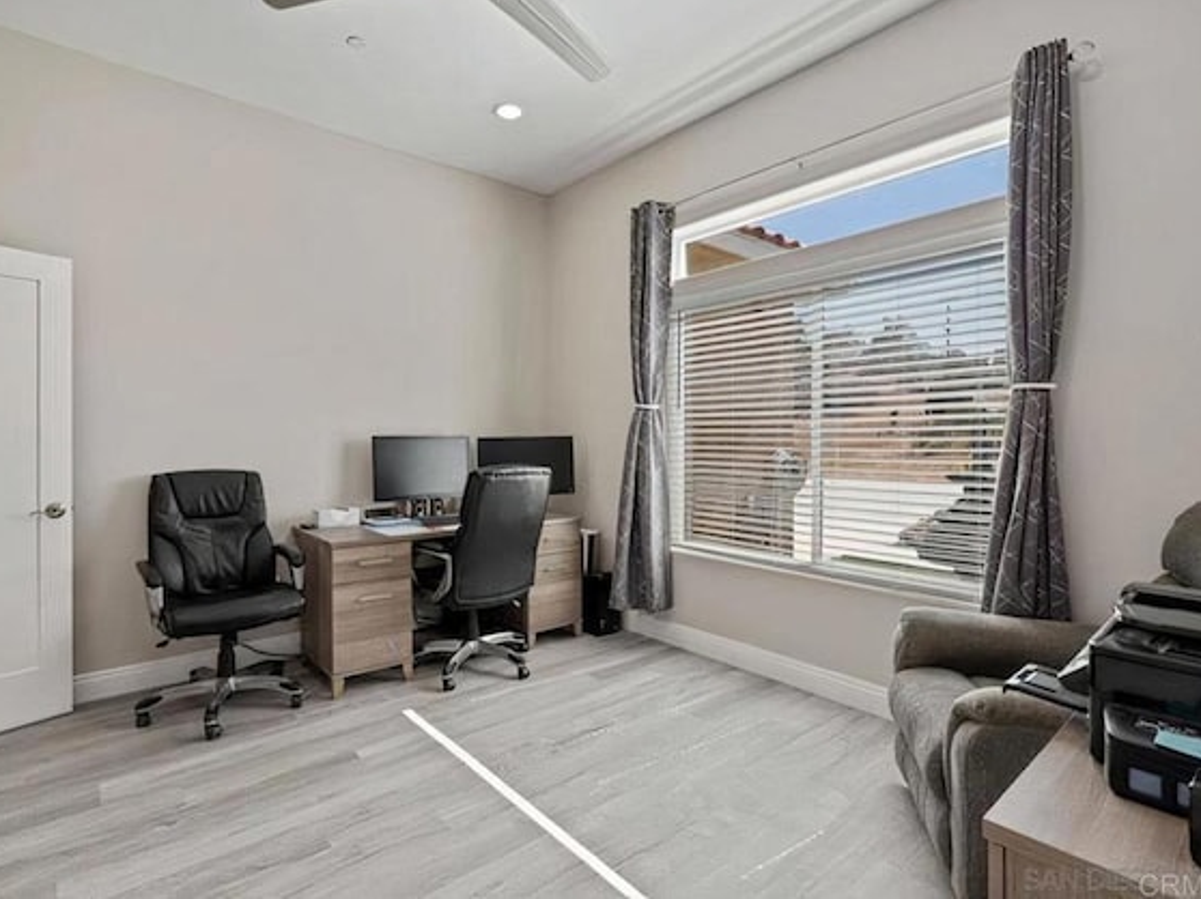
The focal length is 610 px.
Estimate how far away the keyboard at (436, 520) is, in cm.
354.7
